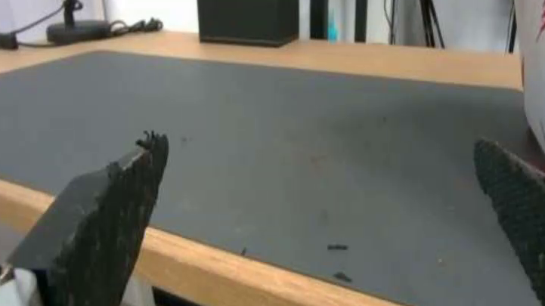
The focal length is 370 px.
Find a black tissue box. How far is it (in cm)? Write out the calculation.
Position in the image: (239, 13)
Endpoints: (198, 15), (298, 15)
Apparent size = 298 - 198 = 100 px
Actual size ~ 22.6 cm
Distance = focal length * actual size / apparent size = 370 * 22.6 / 100 = 83.6 cm
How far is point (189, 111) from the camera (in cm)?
47.0
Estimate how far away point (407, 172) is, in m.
0.33
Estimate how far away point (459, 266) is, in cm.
23.2
